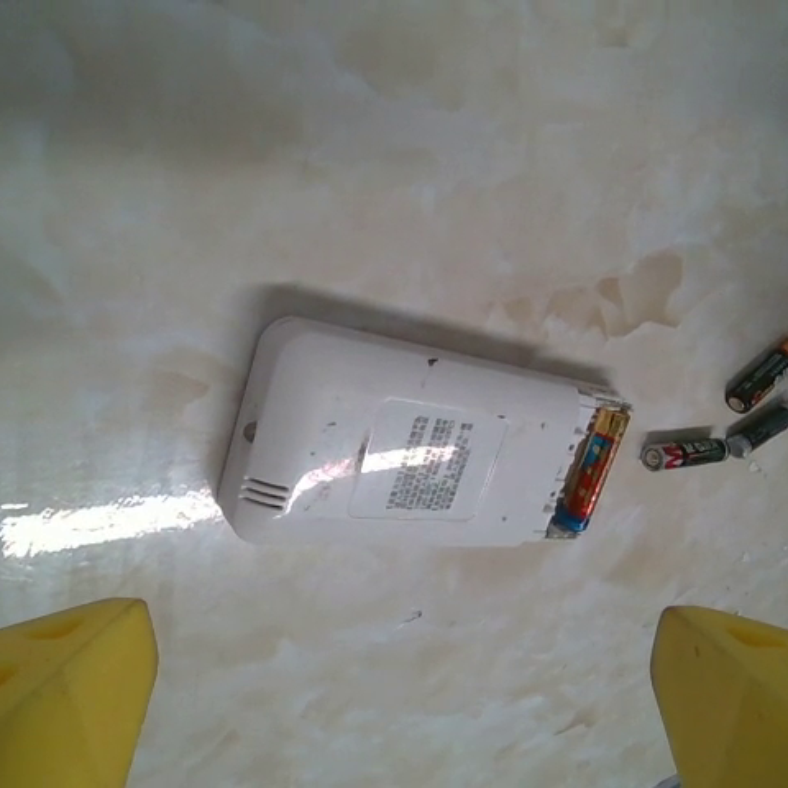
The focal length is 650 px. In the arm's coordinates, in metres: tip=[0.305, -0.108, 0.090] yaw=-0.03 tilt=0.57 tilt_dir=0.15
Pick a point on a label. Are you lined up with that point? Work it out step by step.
Label: at (430, 455)
Where the gripper would land: (254, 469)
Offset right in the picture: about 0.045 m
Offset up in the picture: about -0.005 m (as if seen from straight overhead; perspective puts the point's pixel above the landing spot)
Picture right, in the arm's axes = (cos(yaw), sin(yaw)) = (cos(-0.03), sin(-0.03)) = (1.000, -0.030)
Picture up, in the arm's axes = (-sin(yaw), cos(yaw)) = (0.030, 1.000)
Move = offset right * picture right + offset up * picture up = 0.045 * (1.000, -0.030) + (-0.005) * (0.030, 1.000) = (0.045, -0.006) m
Target = tip + move = (0.305, -0.108) + (0.045, -0.006) = (0.350, -0.114) m
Length of the move = sqrt(0.045^2 + (-0.006)^2) = 0.045 m
Lined up (within 0.02 m)? 0.045 >= 0.02, so no
